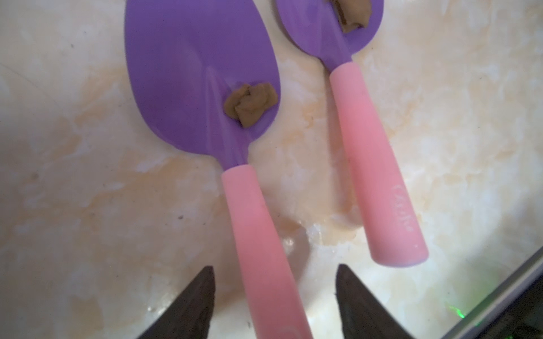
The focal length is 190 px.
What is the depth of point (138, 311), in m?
0.097
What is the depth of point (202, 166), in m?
0.105
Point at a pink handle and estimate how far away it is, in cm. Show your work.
Position in the image: (396, 244)
Opposite edges: (335, 69), (404, 266)
Apparent size = √((404 - 335)² + (266 - 69)²) = 209 px
Actual size ≈ 10.2 cm
Distance from the camera = focal length × actual size / apparent size = 190 × 10.2 / 209 = 9.3 cm
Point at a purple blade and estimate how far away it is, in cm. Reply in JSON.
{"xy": [196, 51], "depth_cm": 9.8}
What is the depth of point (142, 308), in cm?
9.7
